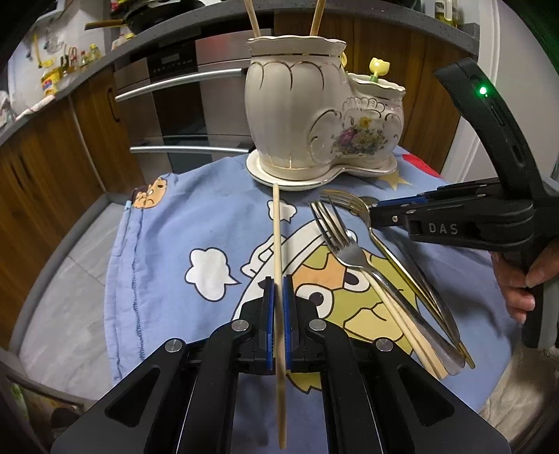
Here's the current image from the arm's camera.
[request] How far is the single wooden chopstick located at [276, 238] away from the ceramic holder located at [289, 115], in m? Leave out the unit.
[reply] 0.094
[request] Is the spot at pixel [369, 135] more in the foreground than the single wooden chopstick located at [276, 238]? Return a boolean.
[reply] False
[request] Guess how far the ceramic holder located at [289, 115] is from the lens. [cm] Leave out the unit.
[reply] 14.7
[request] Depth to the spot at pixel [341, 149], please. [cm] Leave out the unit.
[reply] 19.5
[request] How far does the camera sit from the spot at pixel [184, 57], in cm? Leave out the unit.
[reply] 38.0
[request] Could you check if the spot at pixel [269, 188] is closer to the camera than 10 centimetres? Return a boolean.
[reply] False
